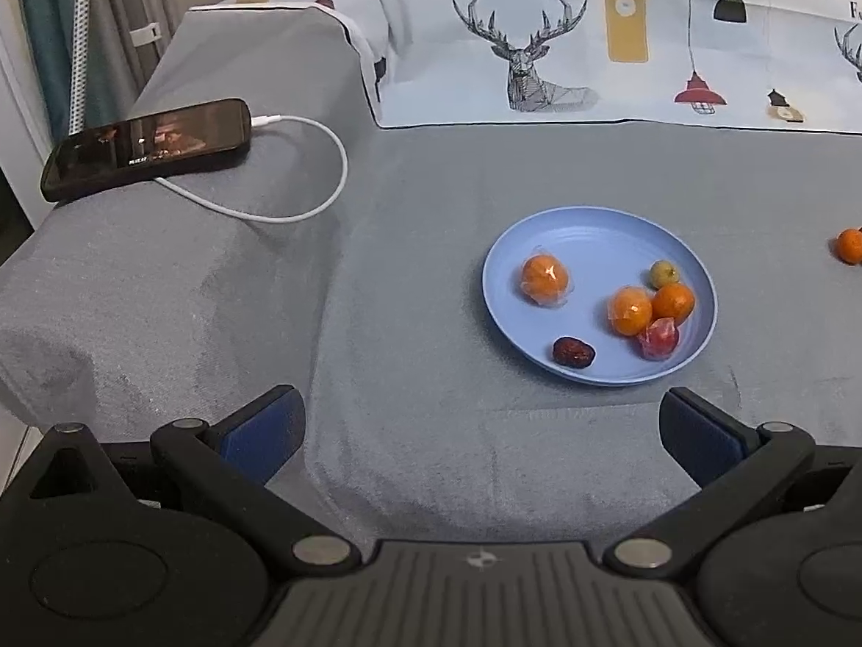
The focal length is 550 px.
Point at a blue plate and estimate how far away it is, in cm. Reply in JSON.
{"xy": [578, 240], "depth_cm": 50.2}
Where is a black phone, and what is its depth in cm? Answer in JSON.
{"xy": [148, 147], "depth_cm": 32.5}
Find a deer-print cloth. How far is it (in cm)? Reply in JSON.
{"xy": [648, 47], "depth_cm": 71.7}
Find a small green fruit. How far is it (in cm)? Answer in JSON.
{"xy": [664, 272], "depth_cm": 45.5}
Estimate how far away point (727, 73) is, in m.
0.722
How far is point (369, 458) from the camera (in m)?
0.355
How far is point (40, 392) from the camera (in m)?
0.224
